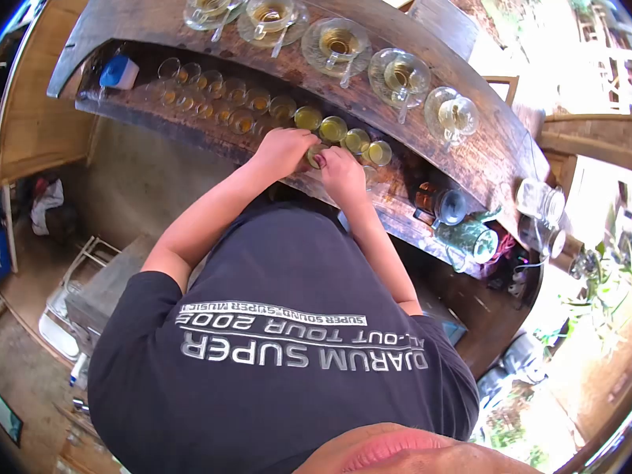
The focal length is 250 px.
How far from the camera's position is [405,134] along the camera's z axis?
1.529 ft

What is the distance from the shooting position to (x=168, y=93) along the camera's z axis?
47.6 cm

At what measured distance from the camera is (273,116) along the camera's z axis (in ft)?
1.703

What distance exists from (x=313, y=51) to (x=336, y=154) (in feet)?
0.735

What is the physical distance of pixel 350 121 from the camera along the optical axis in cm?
57.5

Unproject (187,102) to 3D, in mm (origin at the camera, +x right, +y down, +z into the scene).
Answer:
(-338, -350, 503)

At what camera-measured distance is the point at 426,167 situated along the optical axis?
0.666 m

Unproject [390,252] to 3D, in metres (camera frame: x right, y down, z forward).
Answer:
(0.154, 0.032, 0.487)

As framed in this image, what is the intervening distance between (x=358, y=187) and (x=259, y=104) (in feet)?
1.107

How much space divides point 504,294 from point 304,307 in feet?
3.832

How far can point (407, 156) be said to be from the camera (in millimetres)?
637

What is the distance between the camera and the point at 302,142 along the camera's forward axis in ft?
1.507

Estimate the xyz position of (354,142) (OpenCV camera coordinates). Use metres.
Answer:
(0.102, -0.249, 0.606)

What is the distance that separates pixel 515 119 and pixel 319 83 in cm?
81.3

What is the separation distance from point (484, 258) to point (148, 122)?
3.253ft

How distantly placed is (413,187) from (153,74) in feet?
2.711

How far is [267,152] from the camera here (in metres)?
0.450

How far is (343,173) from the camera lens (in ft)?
1.496
